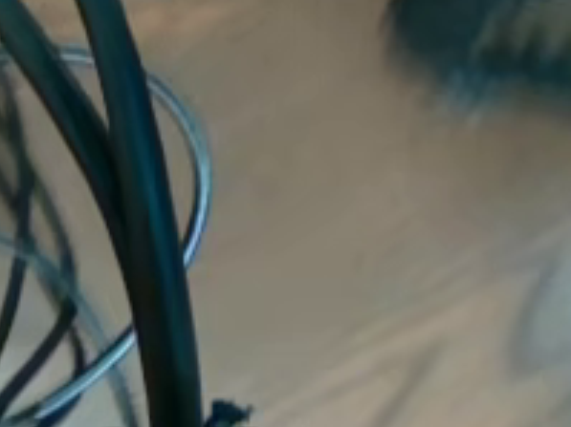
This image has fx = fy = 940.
What distance is the spot at pixel (365, 285) from the camera at? Report lengths in inches. Roughly is fine.
17 inches
Which one is more in the foreground, the spot at pixel (1, 113) or the spot at pixel (314, 219)?
the spot at pixel (1, 113)
Is the spot at pixel (119, 376) in front of the spot at pixel (500, 64), as seen from the camera?
no
Determine the distance from the spot at pixel (494, 402) to the spot at pixel (365, 285). Report lengths in inches. Roughly is fine.
4 inches
Can you estimate how far the spot at pixel (119, 376) is from the spot at pixel (334, 224)? Report lengths in inches. Roughly is fine.
5 inches
Camera-to-spot at pixel (494, 402) range? Report lengths in inches. Roughly is fine.
19 inches
Q: distance between the spot at pixel (314, 219) and the spot at pixel (500, 64)? Report lengths in inches. Roughly is fine.
10 inches
